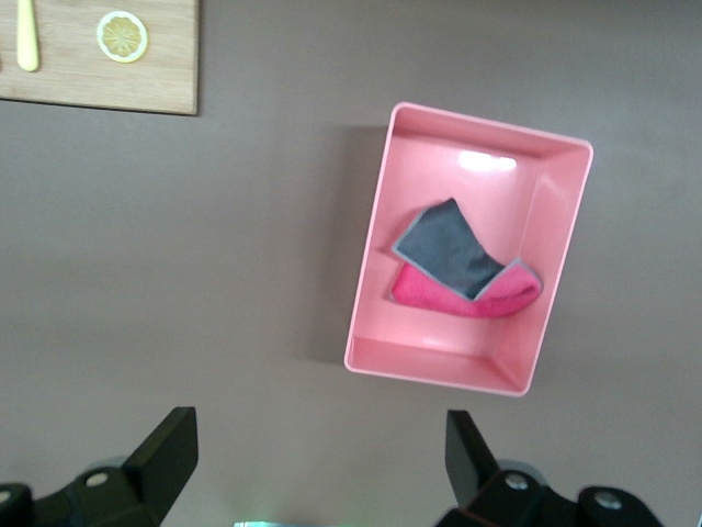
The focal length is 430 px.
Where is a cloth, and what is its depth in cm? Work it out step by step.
Location: (460, 269)
Edges: (404, 232), (498, 316)
Apparent span = √((498 - 404)² + (316 - 232)²) = 126 px
True span ≈ 17.5 cm
Distance from the camera = focal length × true span / apparent span = 430 × 17.5 / 126 = 59.7 cm
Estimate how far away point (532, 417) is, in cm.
65.5
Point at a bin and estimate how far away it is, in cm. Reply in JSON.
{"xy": [432, 367], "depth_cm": 56.5}
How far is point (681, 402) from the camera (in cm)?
66.2
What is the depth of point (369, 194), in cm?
58.5
